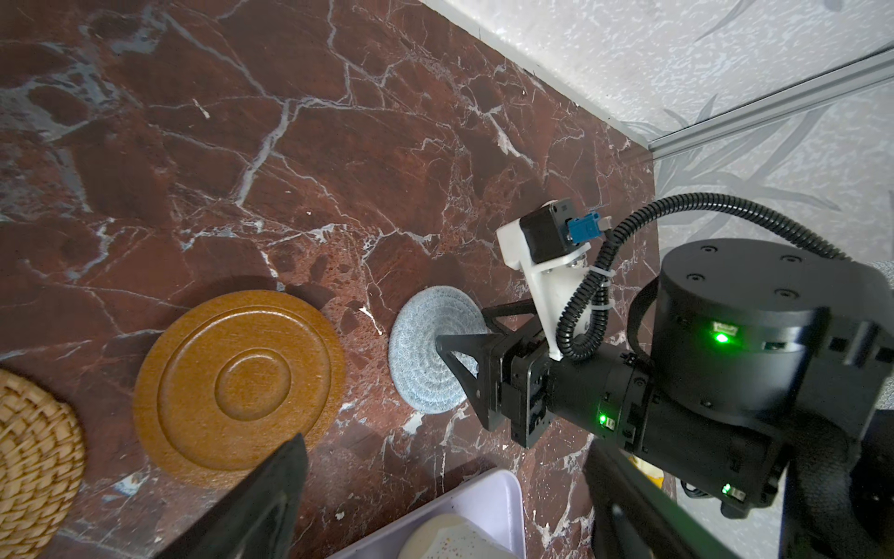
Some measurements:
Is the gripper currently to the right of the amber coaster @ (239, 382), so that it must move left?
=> yes
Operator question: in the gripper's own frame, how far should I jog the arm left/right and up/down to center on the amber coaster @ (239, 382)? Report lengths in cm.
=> left by 12.4; down by 5.1
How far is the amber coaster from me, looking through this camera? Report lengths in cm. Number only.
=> 19.1
